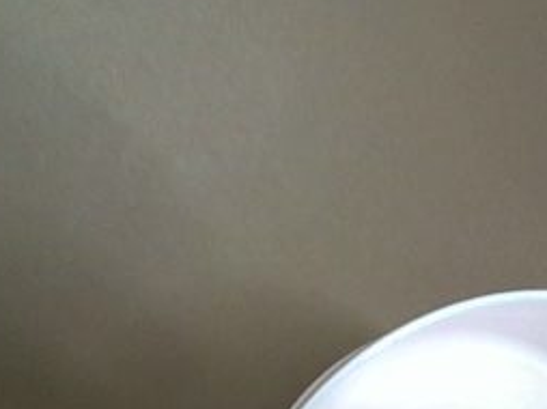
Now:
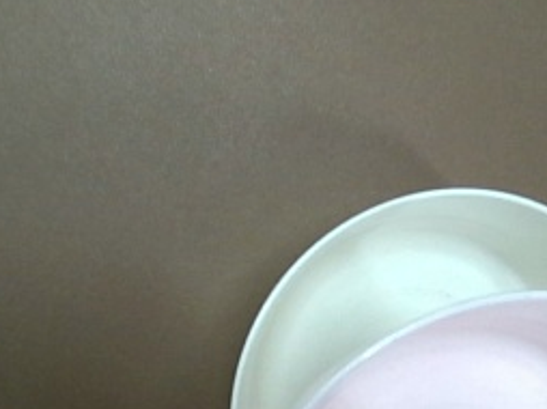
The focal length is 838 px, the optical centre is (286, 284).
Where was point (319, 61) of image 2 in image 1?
hidden
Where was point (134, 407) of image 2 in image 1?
out of view
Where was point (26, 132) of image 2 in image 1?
out of view
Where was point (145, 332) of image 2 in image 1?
out of view
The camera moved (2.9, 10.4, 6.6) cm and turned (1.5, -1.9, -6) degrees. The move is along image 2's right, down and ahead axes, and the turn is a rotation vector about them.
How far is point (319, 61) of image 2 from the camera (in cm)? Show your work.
Same point in image 1: hidden, so can't triangulate
Depth ≈ 24.3 cm
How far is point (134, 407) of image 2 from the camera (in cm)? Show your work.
Same point in image 1: out of view, so can't triangulate
Depth ≈ 24.6 cm
